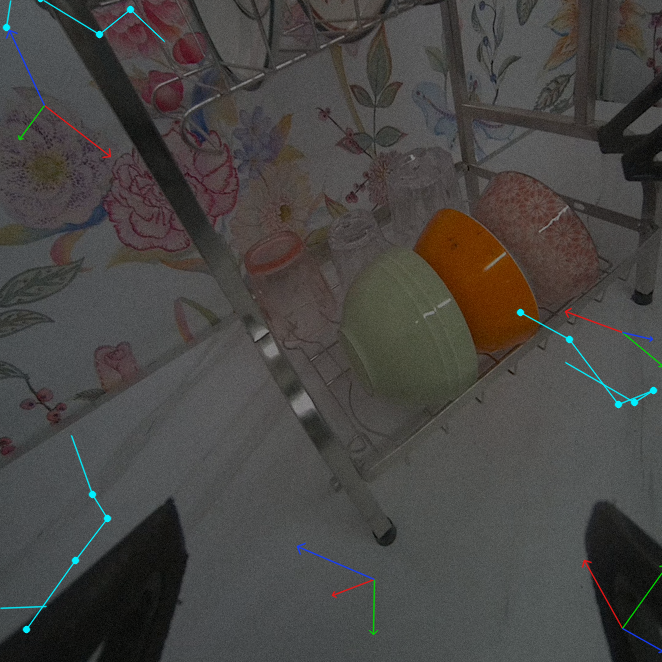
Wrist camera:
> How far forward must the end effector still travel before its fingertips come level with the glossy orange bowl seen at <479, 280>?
19.1 cm
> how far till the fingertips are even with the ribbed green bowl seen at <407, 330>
16.0 cm
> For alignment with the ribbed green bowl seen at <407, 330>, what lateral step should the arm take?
Right by 1.7 cm
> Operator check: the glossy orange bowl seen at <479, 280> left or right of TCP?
Right
